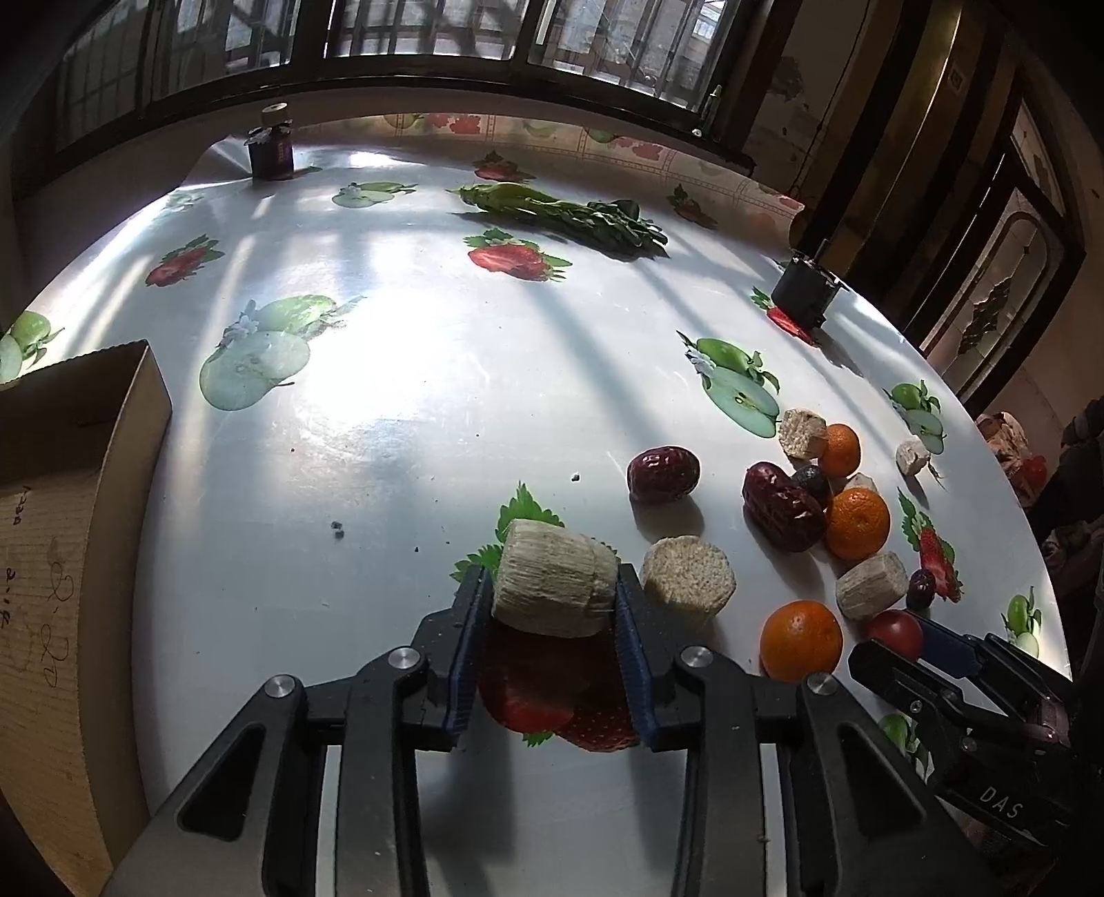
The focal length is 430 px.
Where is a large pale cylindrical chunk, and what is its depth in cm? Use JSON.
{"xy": [557, 577], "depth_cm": 10.6}
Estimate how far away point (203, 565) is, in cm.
10.3
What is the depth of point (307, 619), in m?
0.106
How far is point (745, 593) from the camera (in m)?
0.148
